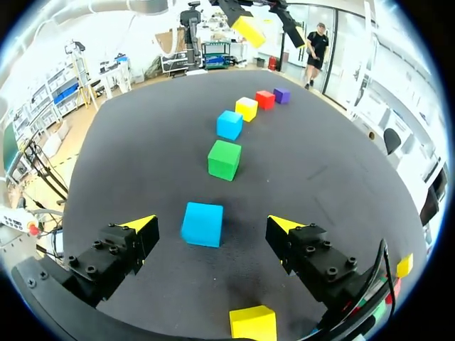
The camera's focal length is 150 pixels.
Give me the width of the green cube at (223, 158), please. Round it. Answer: about 0.03 m
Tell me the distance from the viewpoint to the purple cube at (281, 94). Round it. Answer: about 0.30 m
